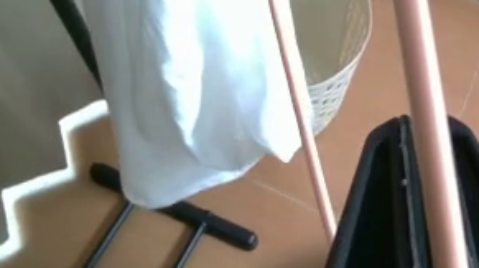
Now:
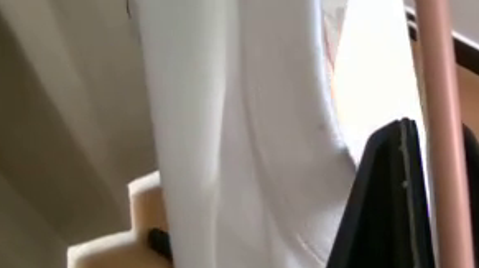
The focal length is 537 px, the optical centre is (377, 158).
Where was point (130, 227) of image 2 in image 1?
[67, 164]
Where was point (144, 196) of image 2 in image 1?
[78, 132]
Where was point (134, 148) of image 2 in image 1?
[56, 86]
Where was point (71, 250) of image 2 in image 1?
[6, 193]
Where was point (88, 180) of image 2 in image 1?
[9, 119]
